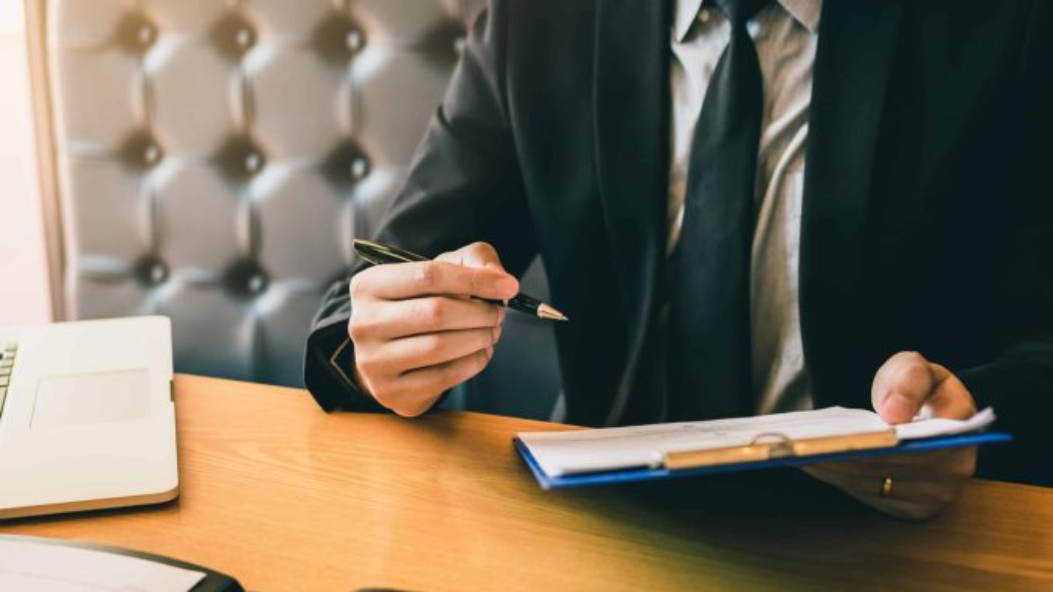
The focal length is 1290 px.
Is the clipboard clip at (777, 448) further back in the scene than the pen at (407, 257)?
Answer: No
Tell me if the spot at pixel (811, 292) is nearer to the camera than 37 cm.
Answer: No
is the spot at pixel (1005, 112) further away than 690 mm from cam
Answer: Yes
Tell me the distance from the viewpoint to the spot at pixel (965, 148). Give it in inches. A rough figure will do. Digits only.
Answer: 34
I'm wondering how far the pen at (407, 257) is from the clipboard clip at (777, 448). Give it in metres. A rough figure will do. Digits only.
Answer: 0.29
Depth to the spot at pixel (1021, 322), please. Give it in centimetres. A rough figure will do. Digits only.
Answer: 88
